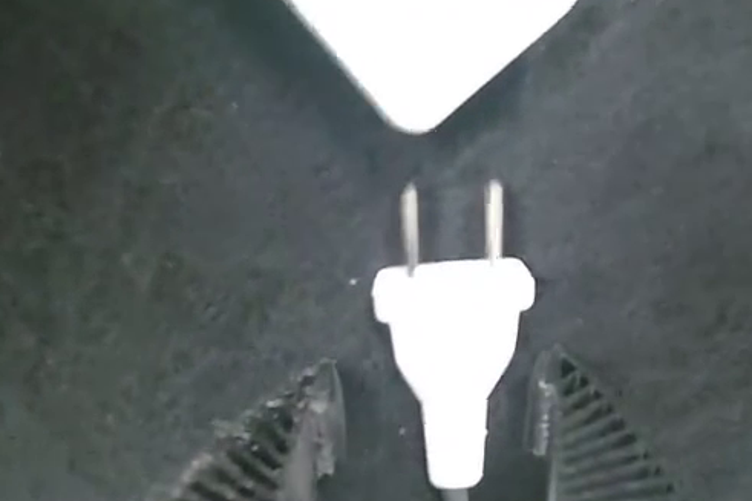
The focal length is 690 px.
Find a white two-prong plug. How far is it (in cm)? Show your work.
Pixel: (449, 313)
Edges: (394, 351), (531, 306)
Apparent span = √((531 − 394)² + (351 − 306)²) = 144 px
Real span ≈ 2.5 cm
Distance = focal length × real span / apparent span = 690 × 2.5 / 144 = 12.0 cm
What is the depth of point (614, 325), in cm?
12.5
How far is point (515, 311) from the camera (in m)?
0.12
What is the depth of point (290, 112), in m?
0.11
